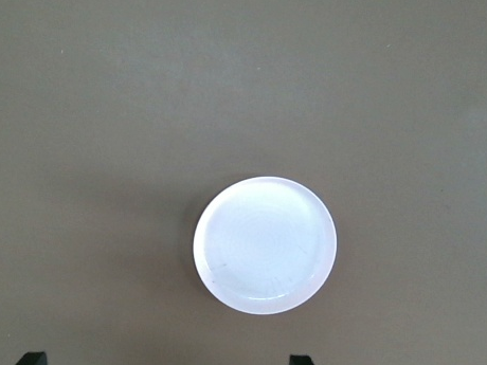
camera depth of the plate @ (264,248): 54.1 centimeters
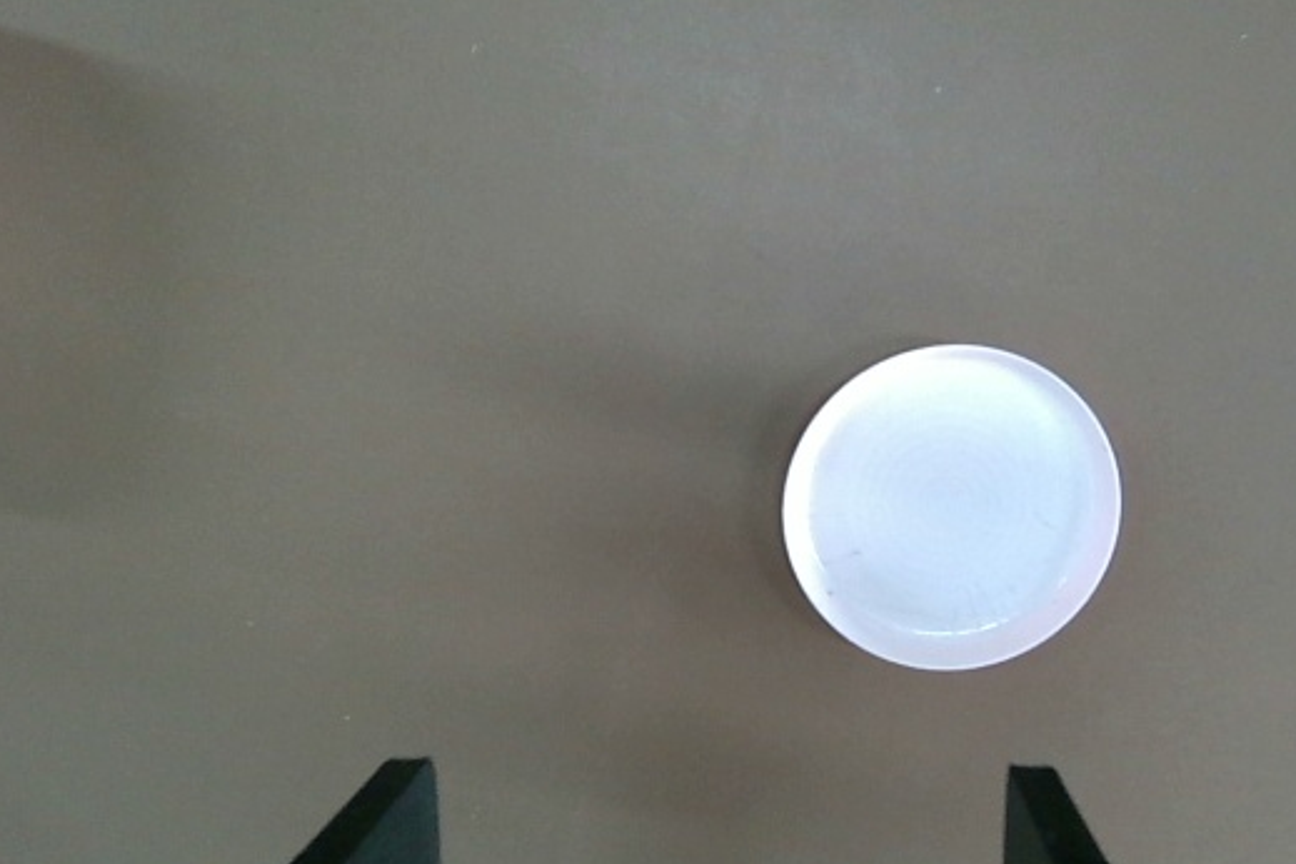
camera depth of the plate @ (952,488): 53.7 centimeters
